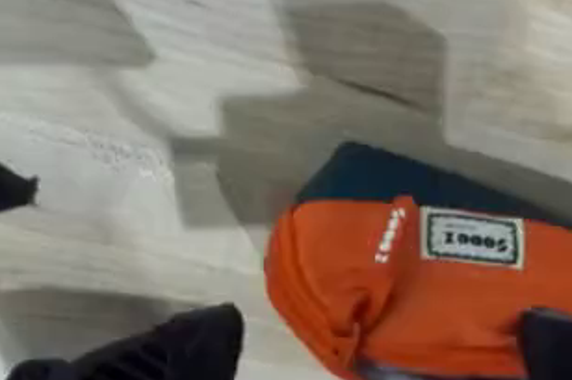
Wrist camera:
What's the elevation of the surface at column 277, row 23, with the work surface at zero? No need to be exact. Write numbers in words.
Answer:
Zero centimetres
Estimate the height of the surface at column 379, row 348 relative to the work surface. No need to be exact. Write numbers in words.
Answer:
Nine centimetres
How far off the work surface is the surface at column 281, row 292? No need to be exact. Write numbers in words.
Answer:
Six centimetres
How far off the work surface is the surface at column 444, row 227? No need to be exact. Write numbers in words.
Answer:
Four centimetres
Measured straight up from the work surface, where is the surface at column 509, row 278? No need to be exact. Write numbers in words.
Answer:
Six centimetres
